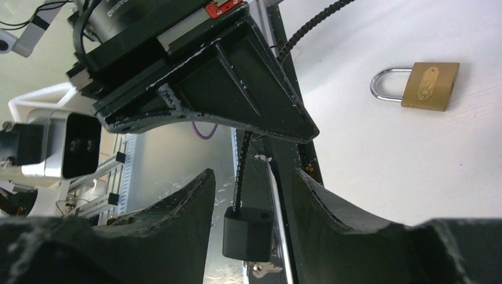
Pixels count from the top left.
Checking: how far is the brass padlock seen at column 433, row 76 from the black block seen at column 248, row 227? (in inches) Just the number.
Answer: 12.7
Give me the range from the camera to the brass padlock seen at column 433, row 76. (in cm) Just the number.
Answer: 32.6
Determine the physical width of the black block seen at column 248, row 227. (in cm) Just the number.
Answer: 3.1
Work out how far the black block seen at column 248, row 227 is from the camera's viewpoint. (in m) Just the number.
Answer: 0.156
